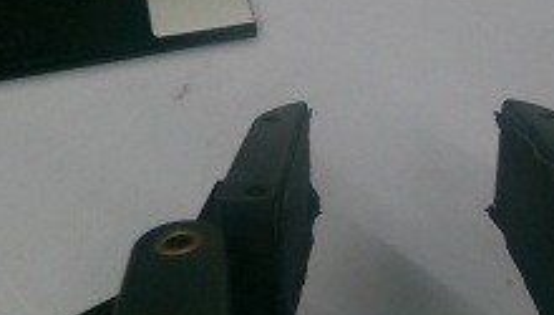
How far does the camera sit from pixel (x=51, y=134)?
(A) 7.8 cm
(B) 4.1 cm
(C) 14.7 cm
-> C
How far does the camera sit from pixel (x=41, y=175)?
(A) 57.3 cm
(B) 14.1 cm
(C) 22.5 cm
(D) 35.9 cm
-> B
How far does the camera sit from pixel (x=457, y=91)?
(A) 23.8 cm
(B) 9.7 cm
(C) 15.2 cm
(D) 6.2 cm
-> C
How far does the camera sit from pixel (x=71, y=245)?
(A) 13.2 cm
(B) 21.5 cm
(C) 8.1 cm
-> A
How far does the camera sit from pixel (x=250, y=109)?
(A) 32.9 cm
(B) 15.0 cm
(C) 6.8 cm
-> B
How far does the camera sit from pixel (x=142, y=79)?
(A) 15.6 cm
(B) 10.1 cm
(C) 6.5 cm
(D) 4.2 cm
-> A
